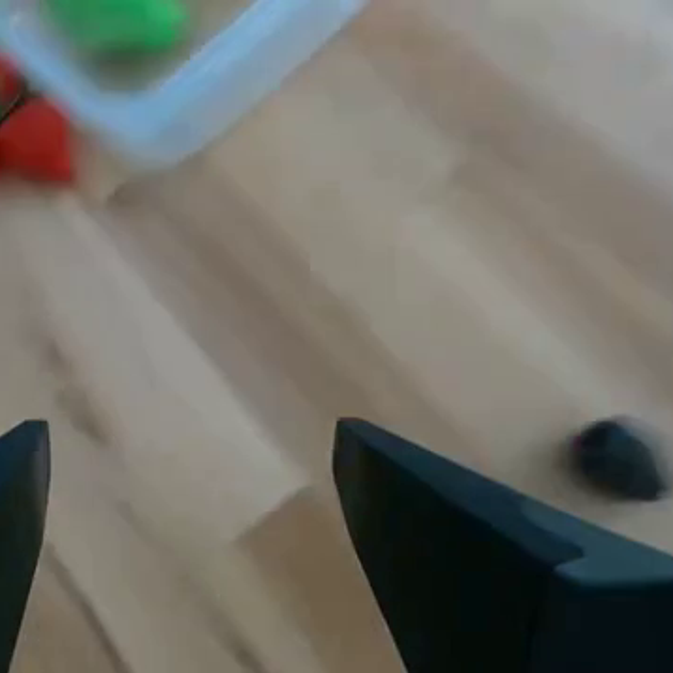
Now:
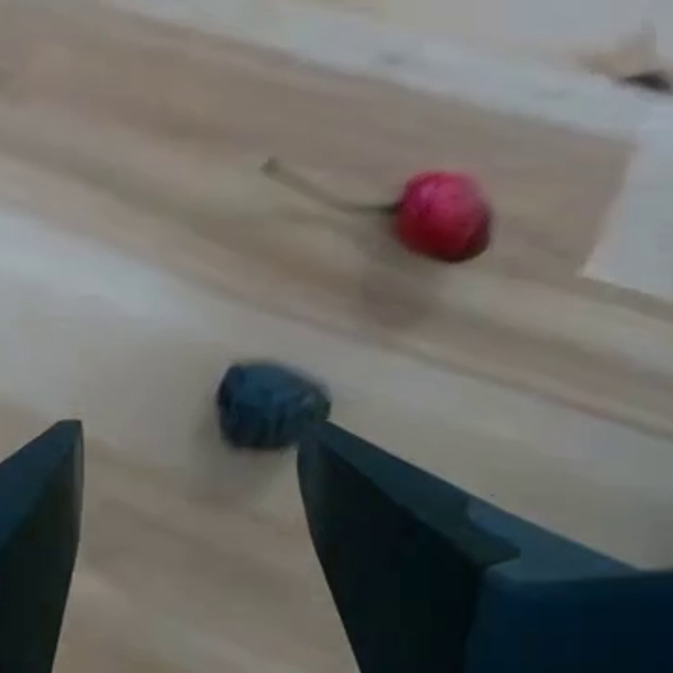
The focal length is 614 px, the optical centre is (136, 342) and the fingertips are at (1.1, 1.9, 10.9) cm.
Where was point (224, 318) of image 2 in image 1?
[590, 384]
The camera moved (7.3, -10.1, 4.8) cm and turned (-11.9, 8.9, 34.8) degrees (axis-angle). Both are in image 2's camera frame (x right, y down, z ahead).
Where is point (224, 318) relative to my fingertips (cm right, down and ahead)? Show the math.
Same point in image 1: (590, 384)
Lens distortion: small
With the camera's turn undone = (590, 384) rotated by (11.9, -8.9, -34.8) degrees = (390, 36)
Parallax in y = 36 - 318 = -282 px
Pixels from centre = 36 - 342 = -306 px
Depth = (focal length * move down - pixels from centre * move ahead) / parallax = (614 * (-10.1) - (-306) * 4.8) / (-282) = (-6201.4 - (-1468.8)) / (-282) = -4732.6 / (-282) = 16.8 cm
Right of the camera = (x - centre x) * depth / focal length = (224 - 136) * 16.8 / 614 = 2.4 cm
Down from the camera = (y - centre y) * depth / focal length = (318 - 342) * 16.8 / 614 = -0.7 cm
Offset = (right, down, depth) - fingertips = (2.4, -0.7, 16.8) - (1.1, 1.9, 10.9) = (1.3, -2.6, 5.9) cm
Would the fingertips close on that exact spot? no
